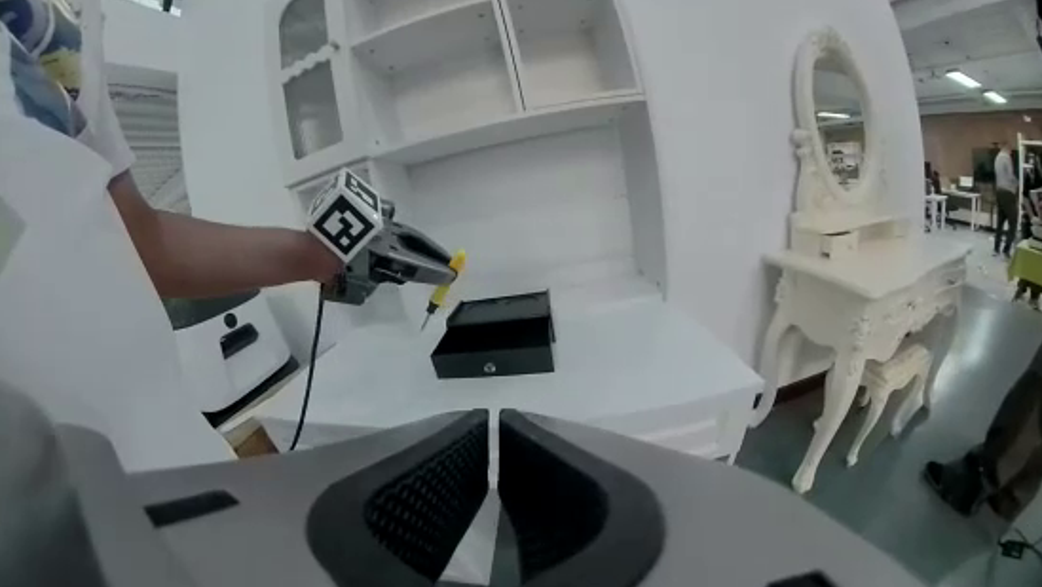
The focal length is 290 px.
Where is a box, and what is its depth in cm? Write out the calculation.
Location: (505, 335)
Edges: (437, 345), (552, 330)
Span in pixels = sqrt((552 - 437)**2 + (345 - 330)**2) = 116 px
Physical span ~ 25.2 cm
Distance = focal length * physical span / span in pixels = 290 * 25.2 / 116 = 63.0 cm
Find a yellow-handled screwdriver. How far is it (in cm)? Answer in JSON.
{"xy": [460, 257], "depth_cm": 38.7}
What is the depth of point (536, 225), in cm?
90.2
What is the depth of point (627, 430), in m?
0.383
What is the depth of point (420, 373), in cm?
58.8
